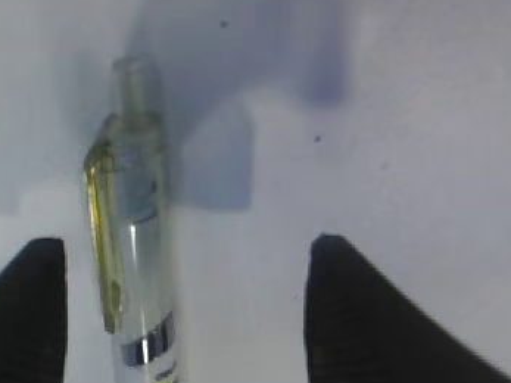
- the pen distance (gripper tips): 21 mm
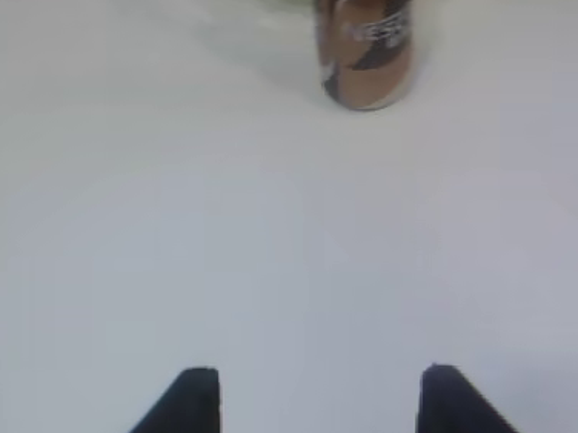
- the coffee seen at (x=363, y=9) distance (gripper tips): 325 mm
